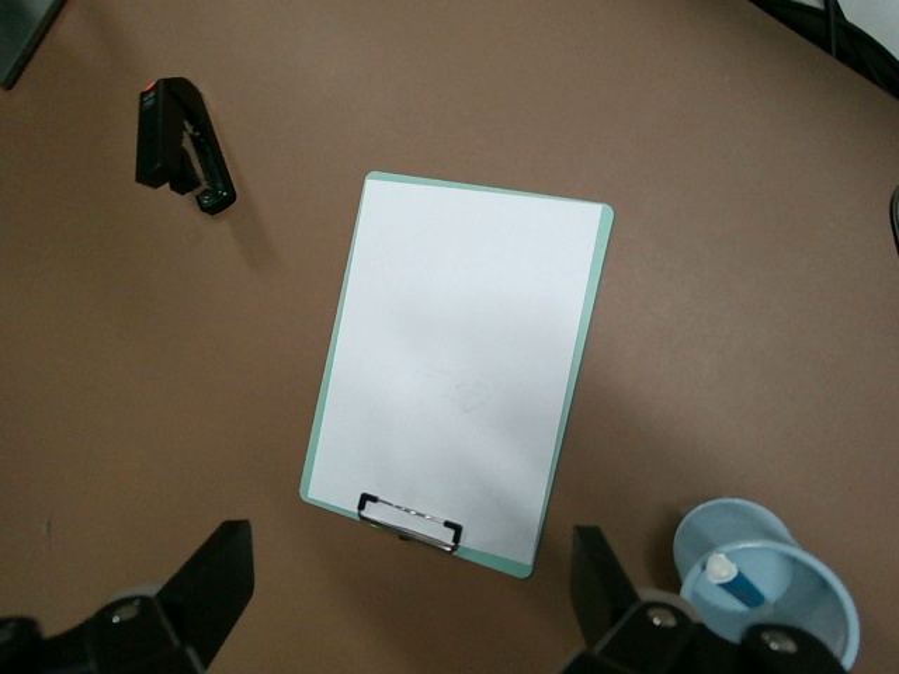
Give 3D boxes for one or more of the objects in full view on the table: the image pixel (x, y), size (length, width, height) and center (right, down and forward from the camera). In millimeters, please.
- black stapler: [173, 111]; [129, 37, 89]; [-255, -188, 510] mm

